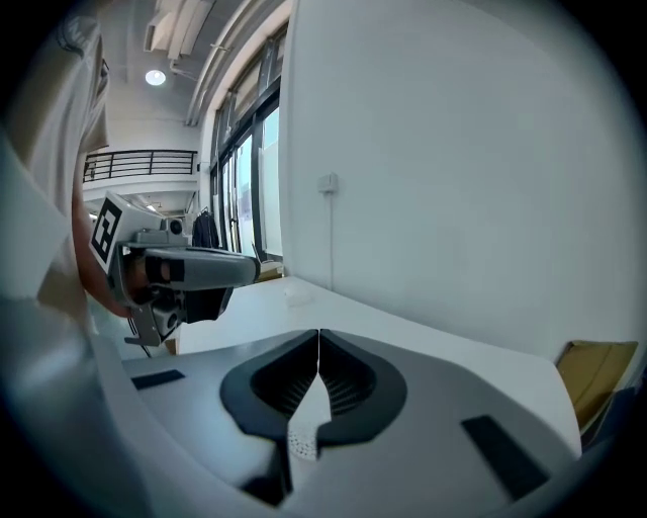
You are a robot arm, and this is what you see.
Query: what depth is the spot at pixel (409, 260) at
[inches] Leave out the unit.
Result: 18.9
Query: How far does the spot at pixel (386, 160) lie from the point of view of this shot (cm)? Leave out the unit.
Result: 46.4
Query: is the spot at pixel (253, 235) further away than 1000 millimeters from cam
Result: yes
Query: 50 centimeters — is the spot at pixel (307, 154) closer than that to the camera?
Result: no
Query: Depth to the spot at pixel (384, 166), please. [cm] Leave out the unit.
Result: 47.4
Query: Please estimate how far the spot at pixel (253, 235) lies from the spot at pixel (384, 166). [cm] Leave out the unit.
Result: 165.7
